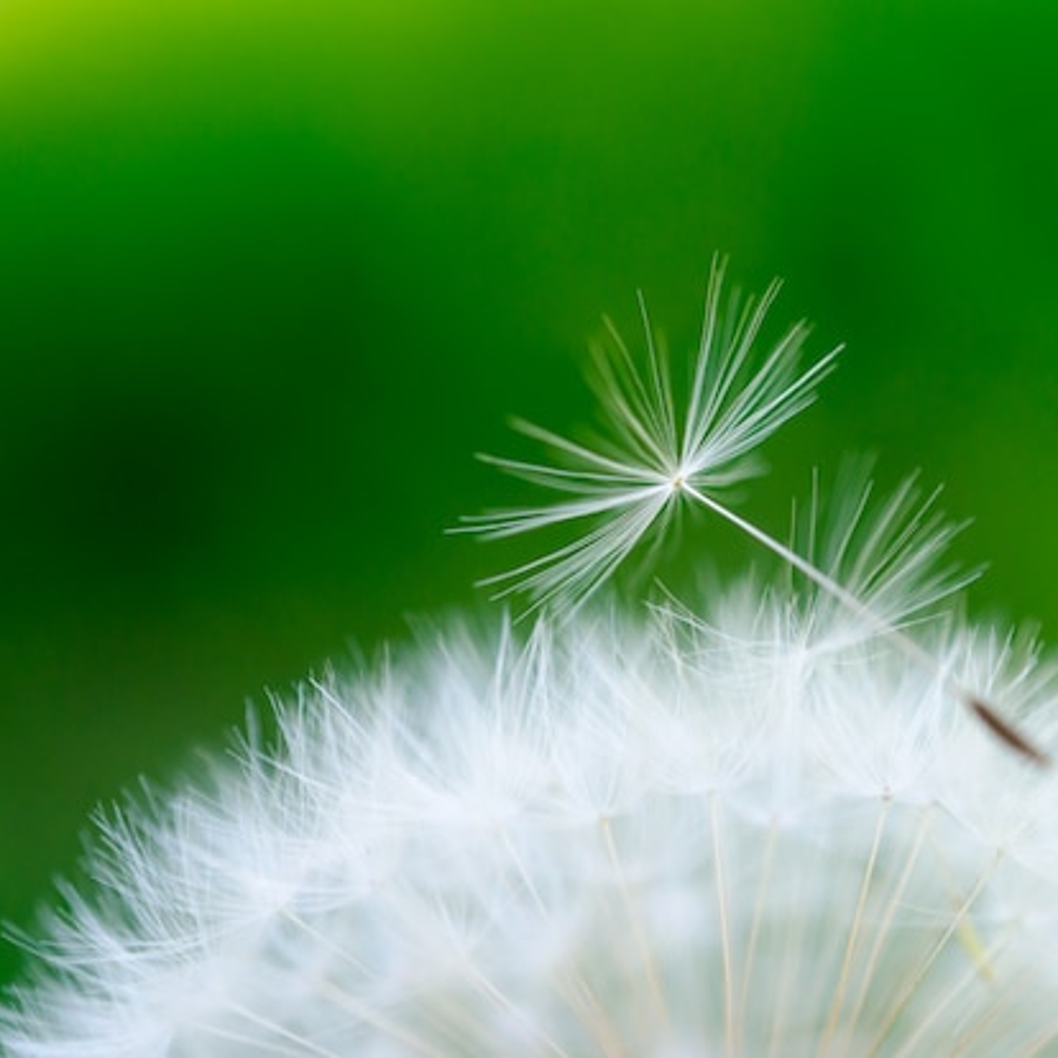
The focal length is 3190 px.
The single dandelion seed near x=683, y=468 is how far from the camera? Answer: 87 mm or so.
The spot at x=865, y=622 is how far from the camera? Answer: 86 mm or so.
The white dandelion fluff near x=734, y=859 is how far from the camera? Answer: 85 mm or so.
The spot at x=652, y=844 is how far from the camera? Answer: 85 mm or so.
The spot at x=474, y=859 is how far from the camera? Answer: 85 mm or so.
